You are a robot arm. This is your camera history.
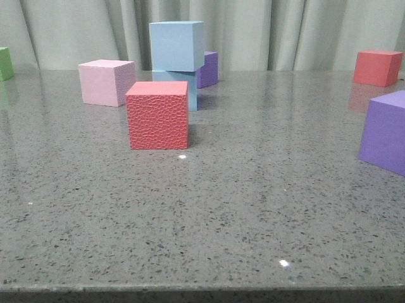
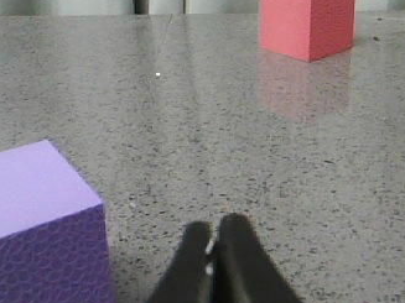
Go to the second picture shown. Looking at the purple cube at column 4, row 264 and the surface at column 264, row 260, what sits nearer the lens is the surface at column 264, row 260.
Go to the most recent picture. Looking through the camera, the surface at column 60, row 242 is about 0.208 m away.
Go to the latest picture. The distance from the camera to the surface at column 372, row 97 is 0.446 m.
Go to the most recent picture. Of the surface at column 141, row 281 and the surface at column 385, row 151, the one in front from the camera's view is the surface at column 141, row 281.
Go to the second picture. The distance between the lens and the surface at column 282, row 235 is 0.295 m.
